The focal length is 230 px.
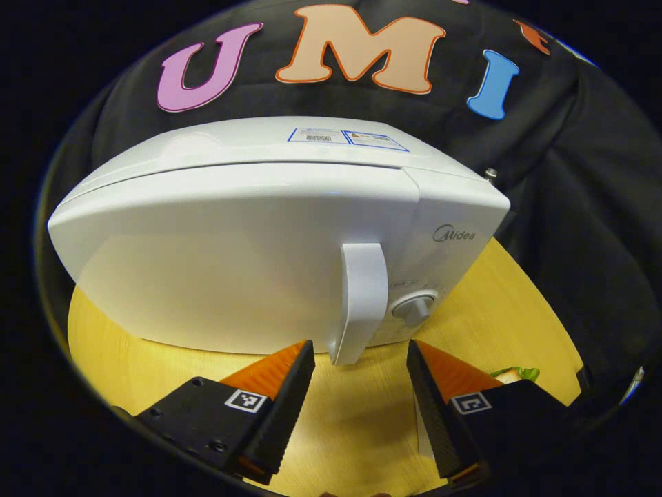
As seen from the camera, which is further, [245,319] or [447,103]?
[447,103]

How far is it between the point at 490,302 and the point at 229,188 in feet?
1.285

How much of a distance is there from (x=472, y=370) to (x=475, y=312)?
0.837 ft

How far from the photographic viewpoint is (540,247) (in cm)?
49.2

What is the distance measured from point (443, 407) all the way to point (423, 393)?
0.026 m

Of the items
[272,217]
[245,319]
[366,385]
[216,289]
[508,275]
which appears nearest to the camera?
[272,217]

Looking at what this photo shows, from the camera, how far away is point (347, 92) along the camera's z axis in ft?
1.198

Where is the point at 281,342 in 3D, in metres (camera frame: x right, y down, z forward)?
(-0.050, 0.100, 0.191)

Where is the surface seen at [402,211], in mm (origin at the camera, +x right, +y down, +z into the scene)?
(31, -19, 92)

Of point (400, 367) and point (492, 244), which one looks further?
point (492, 244)

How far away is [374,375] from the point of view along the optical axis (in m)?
0.215

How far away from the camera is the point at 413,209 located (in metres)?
0.092

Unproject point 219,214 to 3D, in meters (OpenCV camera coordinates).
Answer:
(-0.050, -0.017, 0.089)

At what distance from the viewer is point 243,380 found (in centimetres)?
8.3

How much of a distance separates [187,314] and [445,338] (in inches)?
12.06

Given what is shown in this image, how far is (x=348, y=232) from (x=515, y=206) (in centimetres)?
76.4

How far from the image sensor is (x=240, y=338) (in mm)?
183

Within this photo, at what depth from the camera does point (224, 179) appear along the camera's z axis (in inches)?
3.21

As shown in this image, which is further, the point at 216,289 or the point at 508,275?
the point at 508,275

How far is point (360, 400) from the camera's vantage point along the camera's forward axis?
19.0 cm

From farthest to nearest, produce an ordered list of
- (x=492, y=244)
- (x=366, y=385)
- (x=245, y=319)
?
(x=492, y=244) → (x=366, y=385) → (x=245, y=319)

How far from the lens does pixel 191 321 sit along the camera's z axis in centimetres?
15.8

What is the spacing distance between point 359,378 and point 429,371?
0.162 m
